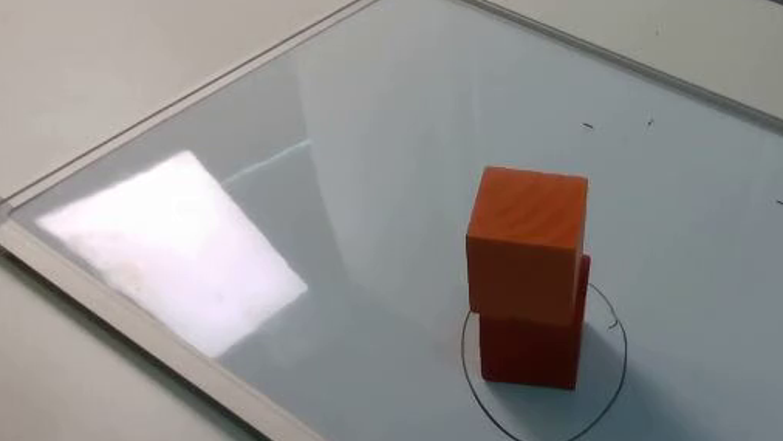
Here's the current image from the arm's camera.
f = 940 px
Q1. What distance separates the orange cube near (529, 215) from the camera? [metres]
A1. 0.413 metres

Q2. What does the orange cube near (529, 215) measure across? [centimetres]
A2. 5.0 centimetres

